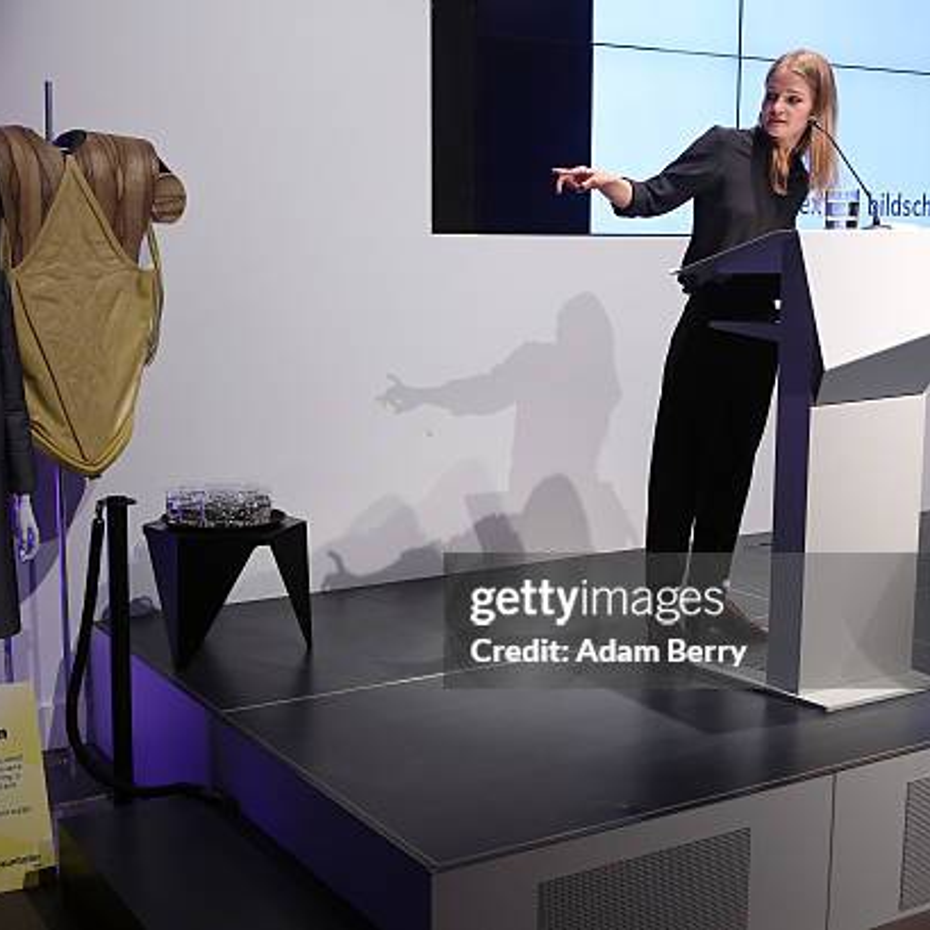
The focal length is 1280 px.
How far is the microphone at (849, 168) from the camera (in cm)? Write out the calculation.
Edges: (814, 118), (882, 227)
Real span across the line of sight ≈ 30.8 cm
Apparent span = √((882 − 814)² + (227 − 118)²) = 128 px
Distance = focal length × real span / apparent span = 1280 × 30.8 / 128 = 308.0 cm
